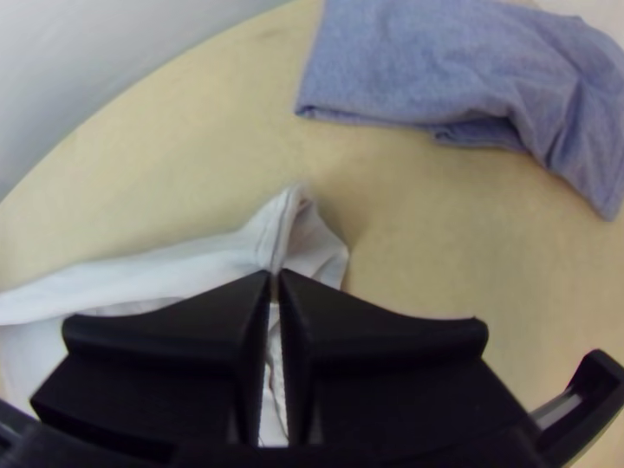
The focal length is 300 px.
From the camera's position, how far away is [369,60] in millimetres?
179

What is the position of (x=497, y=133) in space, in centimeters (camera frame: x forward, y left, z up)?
(17.3, -13.5, 6.6)

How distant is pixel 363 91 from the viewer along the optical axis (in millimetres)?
181

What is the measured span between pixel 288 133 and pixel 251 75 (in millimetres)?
76

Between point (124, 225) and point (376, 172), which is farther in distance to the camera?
point (124, 225)

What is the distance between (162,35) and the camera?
12.98 inches

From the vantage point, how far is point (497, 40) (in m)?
0.16

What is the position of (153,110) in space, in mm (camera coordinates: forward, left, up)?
(259, 163, 126)

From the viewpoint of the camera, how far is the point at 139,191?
24.5 cm

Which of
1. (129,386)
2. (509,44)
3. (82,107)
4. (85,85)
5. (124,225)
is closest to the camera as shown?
(129,386)

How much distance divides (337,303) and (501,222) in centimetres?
17.1

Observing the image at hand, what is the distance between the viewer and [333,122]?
0.21m

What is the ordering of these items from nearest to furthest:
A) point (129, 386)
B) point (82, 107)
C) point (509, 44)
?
point (129, 386)
point (509, 44)
point (82, 107)

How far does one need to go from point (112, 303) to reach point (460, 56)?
1.106 ft

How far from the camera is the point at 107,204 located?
0.25 metres

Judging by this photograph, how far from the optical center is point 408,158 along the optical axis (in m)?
0.20

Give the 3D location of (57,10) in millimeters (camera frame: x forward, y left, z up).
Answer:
(196, 335, 291)

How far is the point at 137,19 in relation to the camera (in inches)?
11.11

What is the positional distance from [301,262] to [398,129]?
0.12 m

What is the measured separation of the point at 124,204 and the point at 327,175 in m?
0.20

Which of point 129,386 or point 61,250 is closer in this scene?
point 129,386

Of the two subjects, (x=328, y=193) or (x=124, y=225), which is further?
(x=124, y=225)

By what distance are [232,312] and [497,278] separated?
18.5 centimetres
